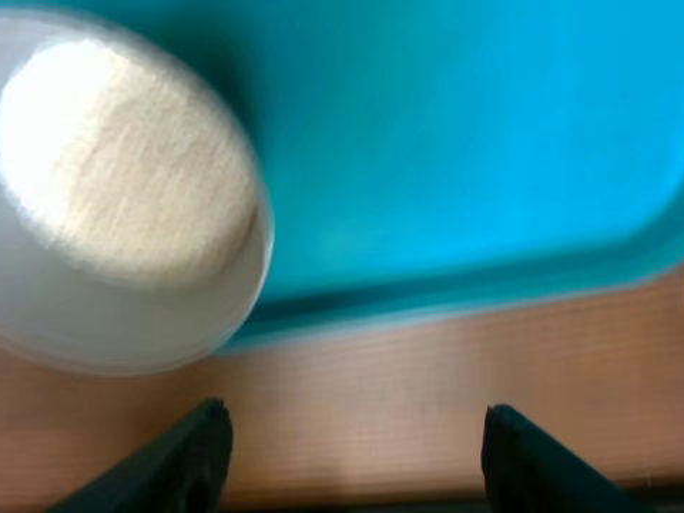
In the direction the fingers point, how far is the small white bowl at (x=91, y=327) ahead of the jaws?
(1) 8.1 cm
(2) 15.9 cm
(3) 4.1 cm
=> 1
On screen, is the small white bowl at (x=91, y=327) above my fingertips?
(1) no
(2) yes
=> 2
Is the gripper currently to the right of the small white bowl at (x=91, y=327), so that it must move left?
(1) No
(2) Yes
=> 2
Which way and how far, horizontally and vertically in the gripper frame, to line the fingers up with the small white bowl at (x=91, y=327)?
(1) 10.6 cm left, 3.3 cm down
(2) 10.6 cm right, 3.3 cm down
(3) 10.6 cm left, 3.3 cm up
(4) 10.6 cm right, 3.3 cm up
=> 1
